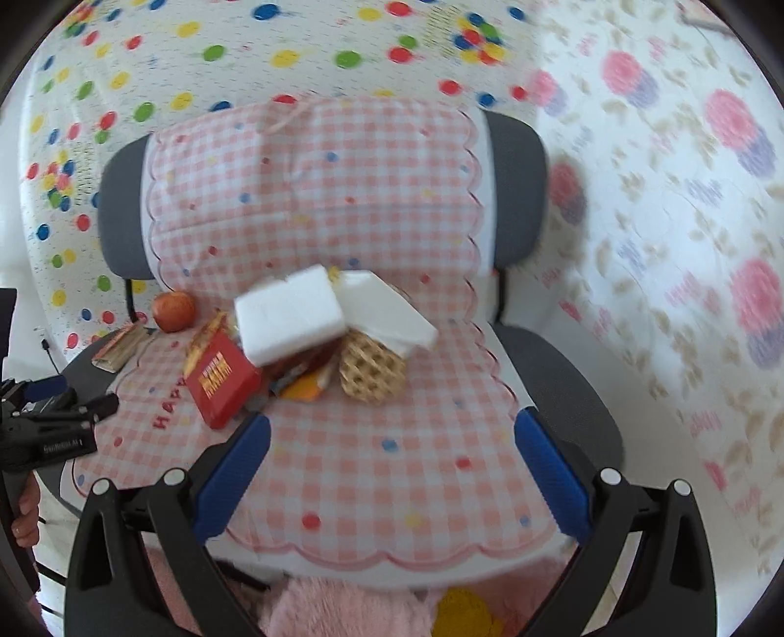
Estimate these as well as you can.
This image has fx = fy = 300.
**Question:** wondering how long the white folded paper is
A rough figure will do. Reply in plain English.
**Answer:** The object referred to as the white folded paper is roughly 12 cm long.

